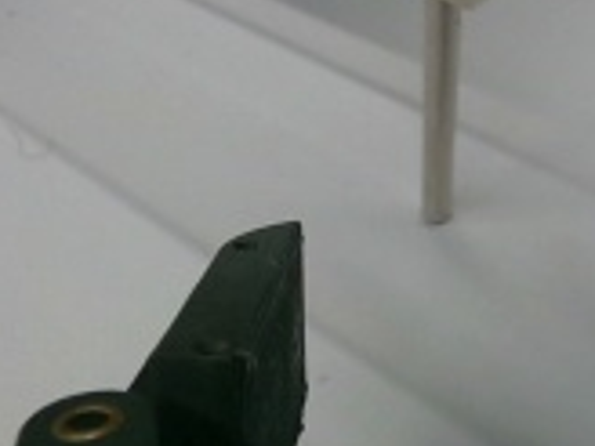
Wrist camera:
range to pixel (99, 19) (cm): 22
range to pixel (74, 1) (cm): 23
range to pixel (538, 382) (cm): 14
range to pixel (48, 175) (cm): 20
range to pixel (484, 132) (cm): 17
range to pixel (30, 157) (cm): 20
